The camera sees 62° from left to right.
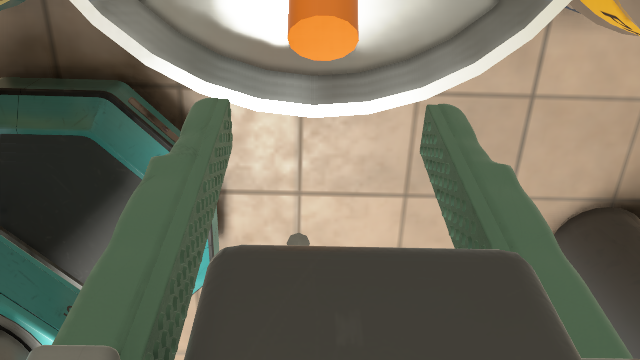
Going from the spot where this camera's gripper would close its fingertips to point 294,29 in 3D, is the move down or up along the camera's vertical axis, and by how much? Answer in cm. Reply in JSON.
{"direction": "up", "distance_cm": 3.2}

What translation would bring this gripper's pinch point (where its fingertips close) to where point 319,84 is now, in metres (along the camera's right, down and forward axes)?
(-0.003, -0.054, 0.228)

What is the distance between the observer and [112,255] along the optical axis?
0.319 feet

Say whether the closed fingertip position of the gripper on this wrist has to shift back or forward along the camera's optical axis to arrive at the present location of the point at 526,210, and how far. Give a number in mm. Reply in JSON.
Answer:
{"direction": "back", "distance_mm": 54}

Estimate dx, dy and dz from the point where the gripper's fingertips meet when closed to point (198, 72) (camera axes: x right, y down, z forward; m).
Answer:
(-0.084, -0.055, 0.188)

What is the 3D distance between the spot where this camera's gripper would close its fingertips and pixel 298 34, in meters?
0.03

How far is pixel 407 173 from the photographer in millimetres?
973

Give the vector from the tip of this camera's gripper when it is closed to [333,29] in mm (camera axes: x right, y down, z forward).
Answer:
(2, -32, 6)

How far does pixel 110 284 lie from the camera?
0.09 metres

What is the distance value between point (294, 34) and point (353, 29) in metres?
0.02

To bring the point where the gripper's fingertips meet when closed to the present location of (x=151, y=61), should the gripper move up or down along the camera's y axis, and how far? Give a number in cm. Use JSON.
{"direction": "up", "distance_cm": 5.9}

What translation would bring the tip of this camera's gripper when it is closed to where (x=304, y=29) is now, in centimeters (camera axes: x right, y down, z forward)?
(-0.7, -3.2, 0.6)

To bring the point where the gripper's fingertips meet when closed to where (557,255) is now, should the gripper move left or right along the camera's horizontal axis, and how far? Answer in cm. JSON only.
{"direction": "right", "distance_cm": 4.3}

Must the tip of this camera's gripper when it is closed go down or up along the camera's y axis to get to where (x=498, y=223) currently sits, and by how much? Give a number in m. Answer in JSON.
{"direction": "down", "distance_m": 0.026}

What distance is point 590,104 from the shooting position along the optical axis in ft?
3.02

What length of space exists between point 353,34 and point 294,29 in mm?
20

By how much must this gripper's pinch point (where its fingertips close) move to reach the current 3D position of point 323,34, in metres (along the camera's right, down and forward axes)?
(-0.001, -0.031, 0.008)

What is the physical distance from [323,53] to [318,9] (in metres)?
0.02

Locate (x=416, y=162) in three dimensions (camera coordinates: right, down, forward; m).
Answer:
(0.175, -0.032, 0.964)

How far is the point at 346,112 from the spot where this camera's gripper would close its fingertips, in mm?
196
